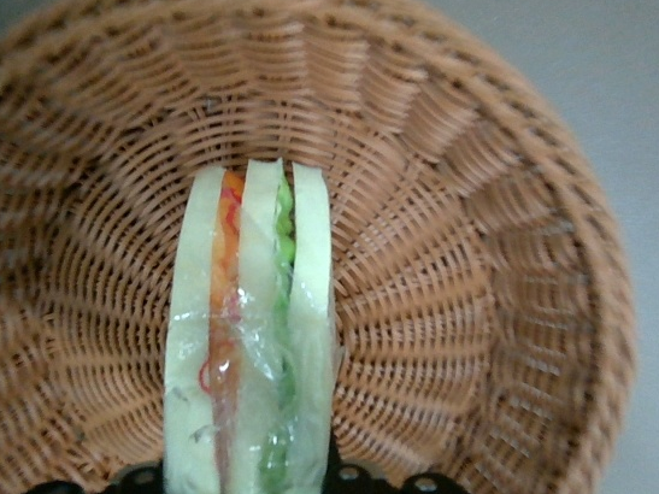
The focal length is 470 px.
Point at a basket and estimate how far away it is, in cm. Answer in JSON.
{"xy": [483, 304], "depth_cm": 21.0}
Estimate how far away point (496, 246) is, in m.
0.198
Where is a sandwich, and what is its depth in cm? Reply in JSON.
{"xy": [251, 337], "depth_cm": 13.6}
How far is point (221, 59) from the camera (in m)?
0.172
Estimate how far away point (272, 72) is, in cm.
17.7
